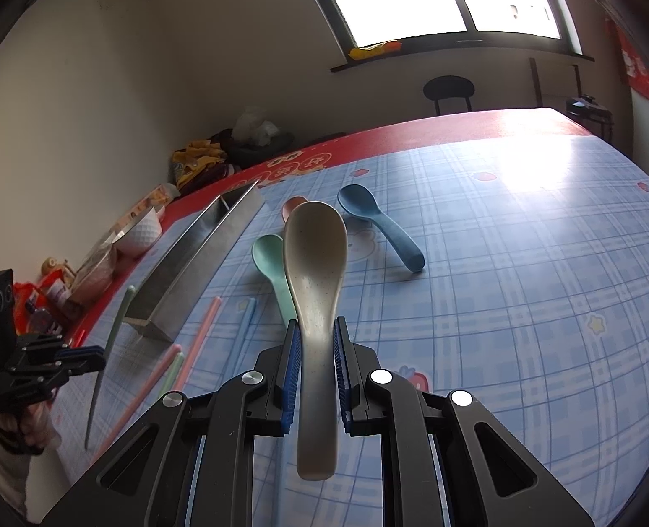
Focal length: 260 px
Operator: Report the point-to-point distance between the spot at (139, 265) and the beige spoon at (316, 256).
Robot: around 52.8cm
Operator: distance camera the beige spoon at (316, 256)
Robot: around 14.0cm
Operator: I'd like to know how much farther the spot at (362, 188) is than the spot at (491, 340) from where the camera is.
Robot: around 15.5cm
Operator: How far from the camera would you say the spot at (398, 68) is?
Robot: around 91.9cm
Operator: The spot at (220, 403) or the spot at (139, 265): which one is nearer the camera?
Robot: the spot at (220, 403)
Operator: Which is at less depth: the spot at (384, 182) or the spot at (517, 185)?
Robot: the spot at (517, 185)
